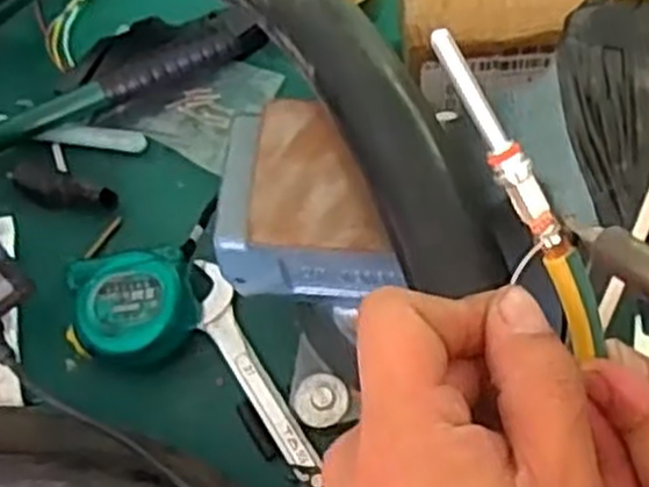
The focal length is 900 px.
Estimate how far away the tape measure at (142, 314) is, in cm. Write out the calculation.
Opposite edges: (70, 309), (200, 309)
Actual size ≈ 7.2 cm
Apparent size = 200 - 70 = 130 px
Depth = focal length · actual size / apparent size = 900 · 7.2 / 130 = 49.8 cm
